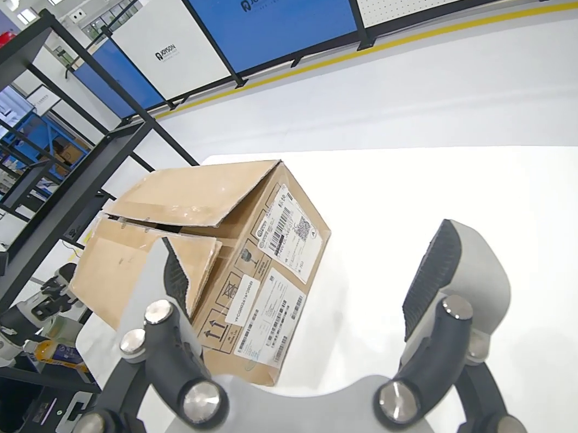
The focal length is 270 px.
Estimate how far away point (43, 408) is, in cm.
93.1
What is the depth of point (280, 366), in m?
0.34
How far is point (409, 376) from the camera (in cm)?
6.3
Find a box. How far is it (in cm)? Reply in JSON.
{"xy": [253, 238], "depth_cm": 28.2}
